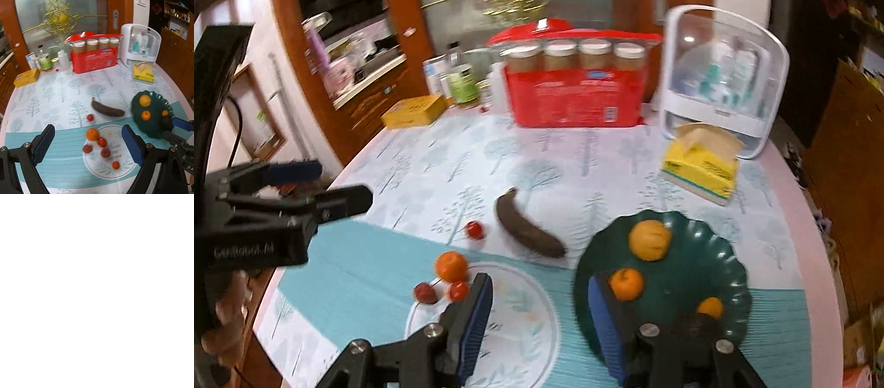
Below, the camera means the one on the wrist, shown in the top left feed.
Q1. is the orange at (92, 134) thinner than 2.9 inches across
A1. yes

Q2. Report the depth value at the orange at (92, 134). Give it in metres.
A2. ~0.287 metres

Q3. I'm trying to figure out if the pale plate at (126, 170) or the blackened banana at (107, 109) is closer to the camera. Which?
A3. the pale plate

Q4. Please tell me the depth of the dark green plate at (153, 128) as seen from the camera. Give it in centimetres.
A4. ~29.5 centimetres

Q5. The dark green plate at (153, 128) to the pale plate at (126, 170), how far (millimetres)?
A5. ~192 millimetres

